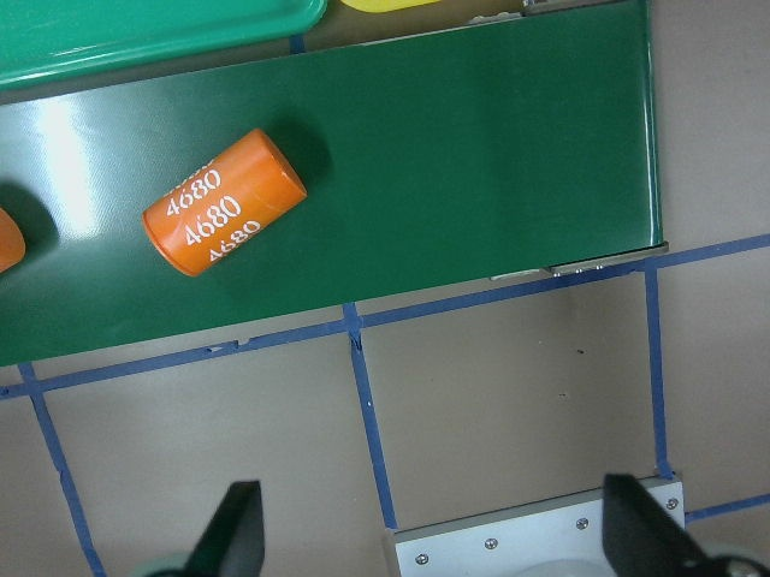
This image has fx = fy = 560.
Q1. Please report the left/right offset of the orange cylinder at column 249, row 185 from the gripper. I need it in inches.
A1. 3.4 to the left

Q2. which way in the cam pic up or down so the jaws face the orange cylinder at column 249, row 185
A2. up

Q3. How far ahead of the fingertips, in the direction they point, is the orange cylinder at column 249, row 185? I need it in inches. Leave out the unit.
A3. 6.1

